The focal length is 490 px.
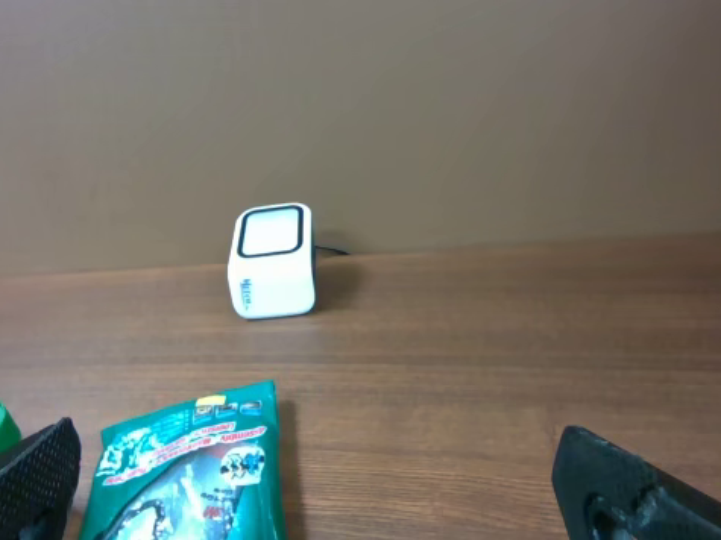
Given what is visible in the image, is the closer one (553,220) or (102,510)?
(102,510)

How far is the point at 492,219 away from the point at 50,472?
1.878 feet

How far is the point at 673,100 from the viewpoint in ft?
1.722

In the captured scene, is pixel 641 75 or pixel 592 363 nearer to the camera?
pixel 592 363

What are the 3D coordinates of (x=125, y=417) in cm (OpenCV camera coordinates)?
(-19.7, 12.4, 39.5)

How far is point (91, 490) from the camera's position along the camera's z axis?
0.310 m

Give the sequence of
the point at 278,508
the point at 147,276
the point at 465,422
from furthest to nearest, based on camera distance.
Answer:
the point at 147,276 > the point at 465,422 > the point at 278,508

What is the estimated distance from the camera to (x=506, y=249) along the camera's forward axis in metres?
0.604

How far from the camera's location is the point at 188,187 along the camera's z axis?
62.7 cm

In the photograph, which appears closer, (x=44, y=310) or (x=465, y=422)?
(x=465, y=422)

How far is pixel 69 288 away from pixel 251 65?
402 mm

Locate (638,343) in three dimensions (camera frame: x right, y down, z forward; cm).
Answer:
(22.3, 5.9, 41.6)

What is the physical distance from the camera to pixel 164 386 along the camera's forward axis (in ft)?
1.408

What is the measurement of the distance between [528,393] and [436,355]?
8.3 centimetres

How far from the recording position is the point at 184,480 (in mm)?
300

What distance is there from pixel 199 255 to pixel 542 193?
44.6 centimetres

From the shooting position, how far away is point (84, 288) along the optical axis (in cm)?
65.3

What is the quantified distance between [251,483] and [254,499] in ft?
0.042

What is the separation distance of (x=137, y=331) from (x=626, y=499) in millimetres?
537

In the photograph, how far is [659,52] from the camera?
1.662 ft

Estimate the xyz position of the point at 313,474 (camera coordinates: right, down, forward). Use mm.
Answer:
(-32, 135, 325)

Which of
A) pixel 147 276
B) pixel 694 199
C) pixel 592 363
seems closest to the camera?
pixel 592 363

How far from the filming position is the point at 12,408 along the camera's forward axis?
1.386 feet
